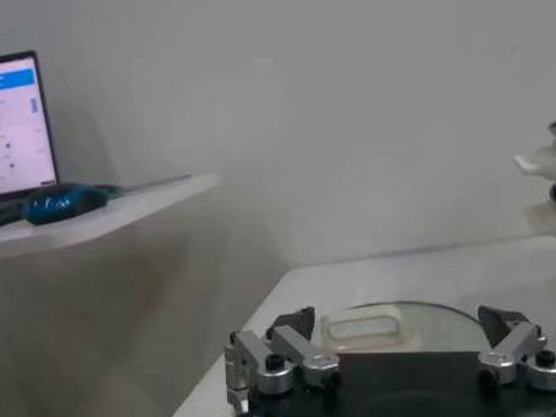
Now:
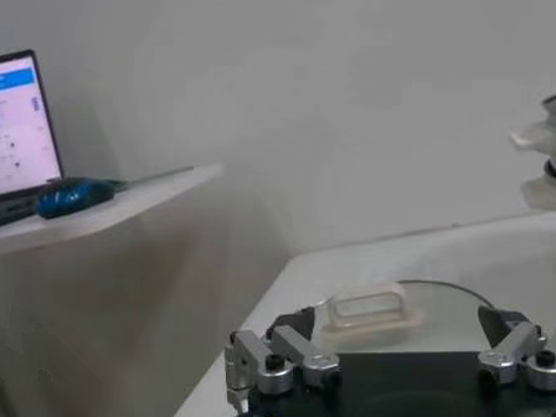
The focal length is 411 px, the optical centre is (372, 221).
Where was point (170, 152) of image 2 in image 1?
[169, 158]
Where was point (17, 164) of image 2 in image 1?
[12, 165]
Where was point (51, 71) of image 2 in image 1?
[52, 71]
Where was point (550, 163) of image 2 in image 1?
[555, 188]
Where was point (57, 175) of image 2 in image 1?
[52, 178]
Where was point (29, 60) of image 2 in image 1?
[30, 61]
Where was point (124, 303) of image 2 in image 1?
[114, 310]
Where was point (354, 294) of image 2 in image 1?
[349, 315]
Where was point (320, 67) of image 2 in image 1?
[324, 80]
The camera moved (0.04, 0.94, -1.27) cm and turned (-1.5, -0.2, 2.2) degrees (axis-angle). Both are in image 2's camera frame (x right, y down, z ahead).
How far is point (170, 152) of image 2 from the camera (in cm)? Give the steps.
Match in image 1: (169, 158)
Lens distortion: small
Without the rotation = (169, 158) rotated by (1.5, 0.2, -2.2) degrees = (167, 155)
Disparity in x = 167 - 170 = -3 px, too small to triangulate
Estimated depth ≈ 80.0 cm
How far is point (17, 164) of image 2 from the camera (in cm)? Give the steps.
Match in image 1: (12, 165)
Lens distortion: small
Without the rotation = (12, 165) rotated by (1.5, 0.2, -2.2) degrees = (11, 168)
Disparity in x = 11 - 17 = -6 px, too small to triangulate
Estimated depth ≈ 72.9 cm
